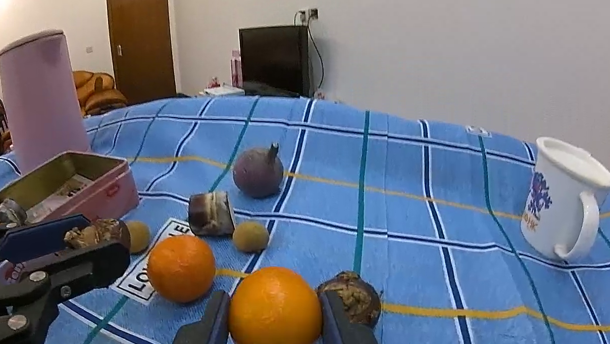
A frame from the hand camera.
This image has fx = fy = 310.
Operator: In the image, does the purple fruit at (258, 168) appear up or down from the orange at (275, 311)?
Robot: up
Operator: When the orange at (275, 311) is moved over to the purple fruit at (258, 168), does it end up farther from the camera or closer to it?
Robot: farther
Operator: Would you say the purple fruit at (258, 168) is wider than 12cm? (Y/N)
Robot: N
